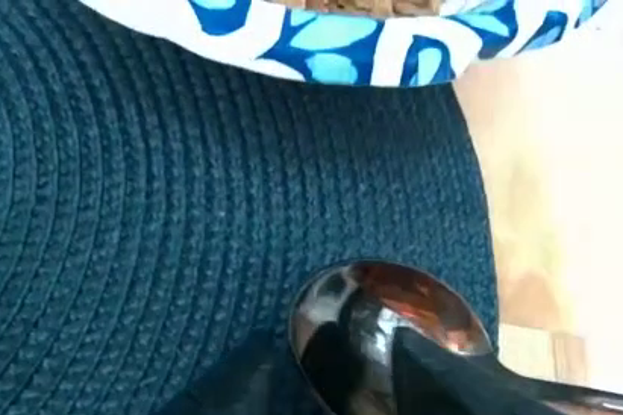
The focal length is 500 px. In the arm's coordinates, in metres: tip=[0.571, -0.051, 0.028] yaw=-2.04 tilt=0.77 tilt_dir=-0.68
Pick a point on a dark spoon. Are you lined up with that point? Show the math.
Dark spoon: at (379, 346)
Spot straight below the gripper: (339, 356)
Gap right in the image ≈ 0.010 m
Gap up in the image ≈ 0.003 m
Image right, in the arm's axes = (cos(yaw), sin(yaw)) = (cos(-2.04), sin(-2.04)) = (-0.452, -0.892)
Image up, in the arm's axes = (-sin(yaw), cos(yaw)) = (0.892, -0.452)
Move = gap right × image right + gap up × image up = 0.010 × (-0.452, -0.892) + 0.003 × (0.892, -0.452) = (-0.002, -0.010) m
Target = tip + move = (0.571, -0.051) + (-0.002, -0.010) = (0.569, -0.061) m
Length of the move = √((-0.002)² + (-0.010)²) = 0.010 m
Lined up (within 0.02 m)? 0.010 < 0.02, so yes
